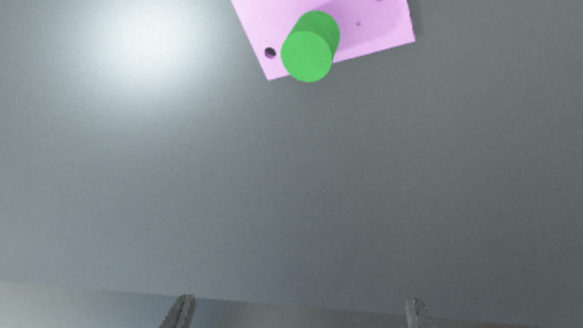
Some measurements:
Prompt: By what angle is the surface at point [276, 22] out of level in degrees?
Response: 0

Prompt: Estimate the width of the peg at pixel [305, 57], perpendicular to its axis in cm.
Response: 4

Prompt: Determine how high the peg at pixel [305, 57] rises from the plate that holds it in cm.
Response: 5

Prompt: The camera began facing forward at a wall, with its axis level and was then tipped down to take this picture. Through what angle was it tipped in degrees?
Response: 48

